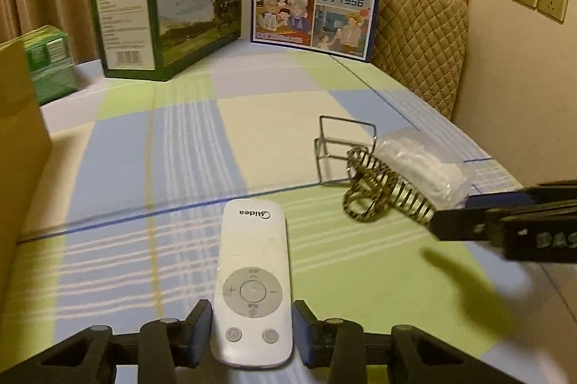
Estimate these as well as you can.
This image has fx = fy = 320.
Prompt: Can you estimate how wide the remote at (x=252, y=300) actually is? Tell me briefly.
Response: The remote at (x=252, y=300) is approximately 3.9 centimeters in width.

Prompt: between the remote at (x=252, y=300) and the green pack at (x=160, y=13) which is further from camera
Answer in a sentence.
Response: For the remote at (x=252, y=300) versus the green pack at (x=160, y=13), the deeper object is the green pack.

